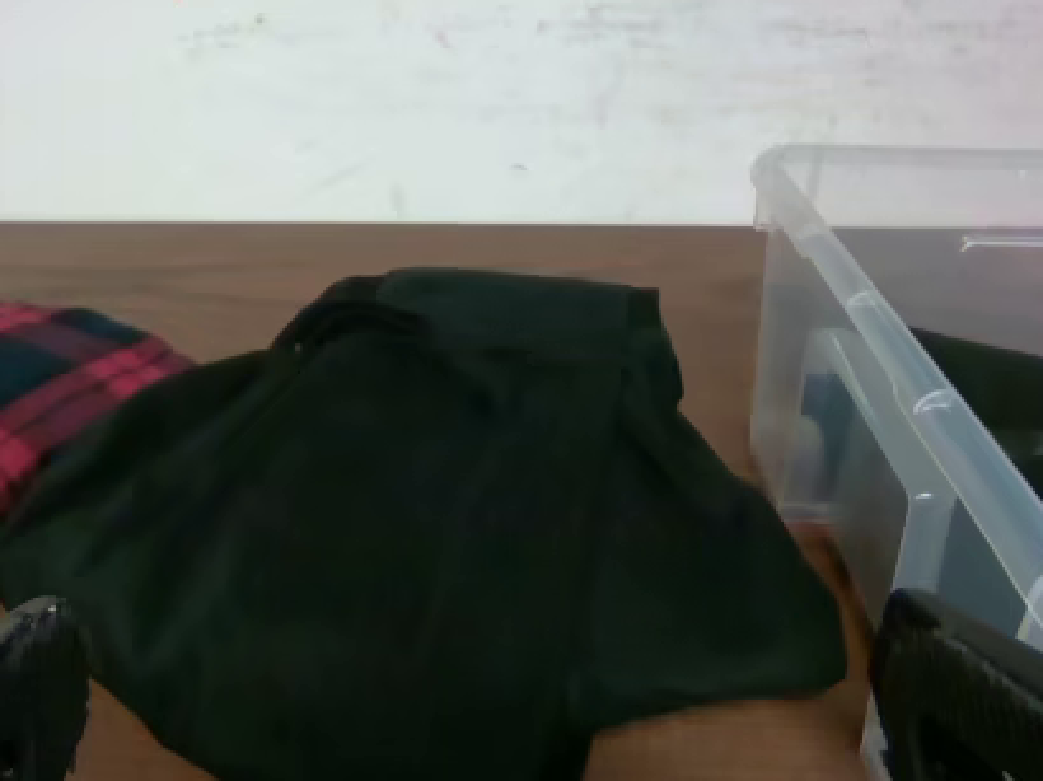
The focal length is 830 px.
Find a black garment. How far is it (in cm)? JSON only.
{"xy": [436, 497], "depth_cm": 29.4}
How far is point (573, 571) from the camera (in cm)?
26.9
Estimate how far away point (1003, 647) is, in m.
0.075
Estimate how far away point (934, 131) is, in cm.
55.6
